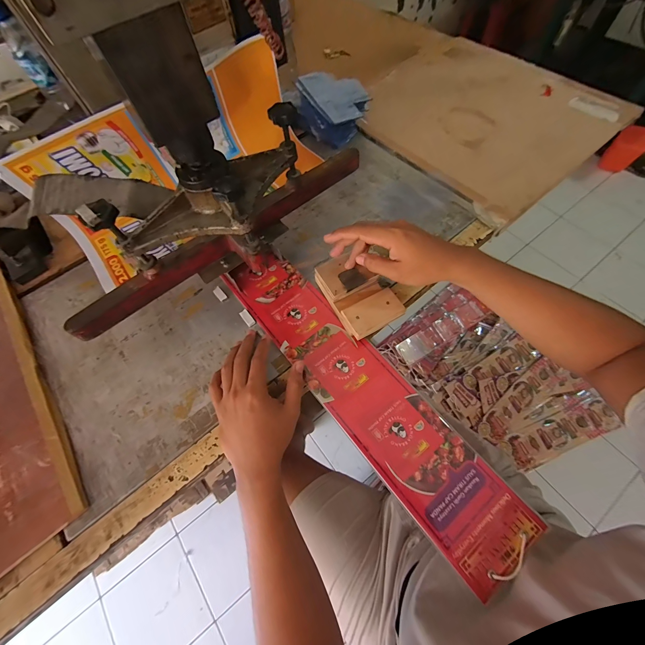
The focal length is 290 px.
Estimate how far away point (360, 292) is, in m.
0.402
